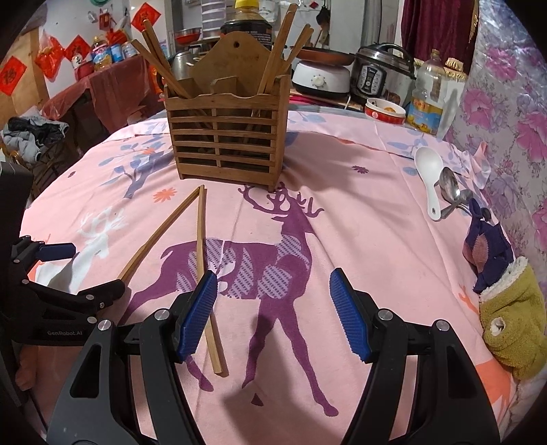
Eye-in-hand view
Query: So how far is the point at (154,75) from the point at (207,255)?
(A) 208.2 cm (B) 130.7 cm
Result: (A)
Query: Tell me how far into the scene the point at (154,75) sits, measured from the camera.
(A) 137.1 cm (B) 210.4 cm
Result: (A)
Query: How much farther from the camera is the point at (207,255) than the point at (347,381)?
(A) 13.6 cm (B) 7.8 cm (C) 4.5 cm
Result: (B)
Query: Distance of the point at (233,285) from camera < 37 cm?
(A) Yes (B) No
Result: (A)
